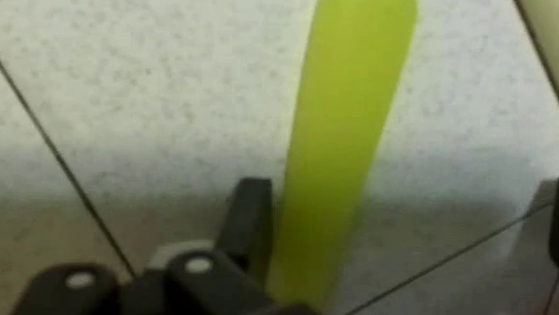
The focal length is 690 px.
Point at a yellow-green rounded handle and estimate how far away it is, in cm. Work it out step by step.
Location: (363, 26)
Edge pixels: (294, 121), (378, 142)
Size in the image = sqrt((378 - 294)^2 + (142 - 121)^2) = 87 px
Actual size ≈ 2.0 cm
Depth = focal length * actual size / size in the image = 690 * 2.0 / 87 = 15.9 cm
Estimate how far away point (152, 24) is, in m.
0.151
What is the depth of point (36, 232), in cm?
15.8
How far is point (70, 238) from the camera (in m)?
0.159
